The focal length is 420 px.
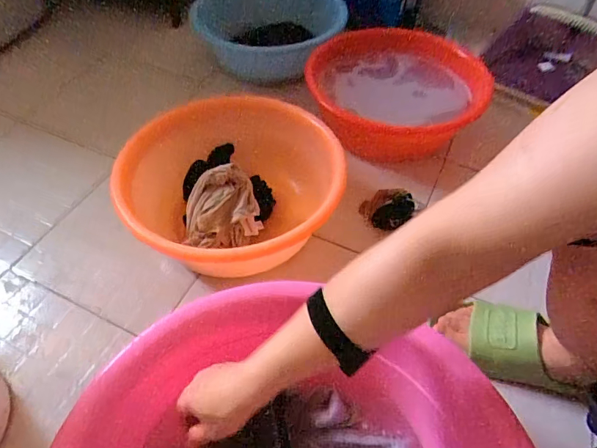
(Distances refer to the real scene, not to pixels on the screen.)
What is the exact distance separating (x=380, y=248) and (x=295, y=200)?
0.43m

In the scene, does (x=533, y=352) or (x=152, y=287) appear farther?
(x=152, y=287)

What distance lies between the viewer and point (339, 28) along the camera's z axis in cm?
93.9

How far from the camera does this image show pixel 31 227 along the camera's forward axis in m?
0.74

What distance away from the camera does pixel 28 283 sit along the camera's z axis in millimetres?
682

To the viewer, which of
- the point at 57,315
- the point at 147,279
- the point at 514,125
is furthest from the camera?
the point at 514,125

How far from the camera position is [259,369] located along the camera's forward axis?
0.39m

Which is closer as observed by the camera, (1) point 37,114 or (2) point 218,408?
(2) point 218,408

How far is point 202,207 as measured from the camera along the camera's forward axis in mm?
668

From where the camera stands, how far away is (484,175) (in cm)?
33.0

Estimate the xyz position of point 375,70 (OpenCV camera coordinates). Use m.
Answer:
(0.175, -0.355, 0.992)

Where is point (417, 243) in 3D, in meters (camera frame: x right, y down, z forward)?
(0.098, 0.016, 0.352)

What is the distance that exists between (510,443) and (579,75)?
1058mm

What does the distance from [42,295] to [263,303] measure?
0.41 metres

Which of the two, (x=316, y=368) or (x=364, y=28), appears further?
(x=364, y=28)

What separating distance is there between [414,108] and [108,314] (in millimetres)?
821

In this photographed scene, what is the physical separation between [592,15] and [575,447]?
1.01m

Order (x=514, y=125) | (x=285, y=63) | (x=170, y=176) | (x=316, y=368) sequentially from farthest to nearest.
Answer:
(x=514, y=125), (x=285, y=63), (x=170, y=176), (x=316, y=368)

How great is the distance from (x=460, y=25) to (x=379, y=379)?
0.96 metres

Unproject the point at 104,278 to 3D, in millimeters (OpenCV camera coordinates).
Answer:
(-331, 94, 692)

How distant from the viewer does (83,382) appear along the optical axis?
1.984 feet

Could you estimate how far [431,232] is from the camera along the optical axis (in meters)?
0.35

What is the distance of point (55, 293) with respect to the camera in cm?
66.9
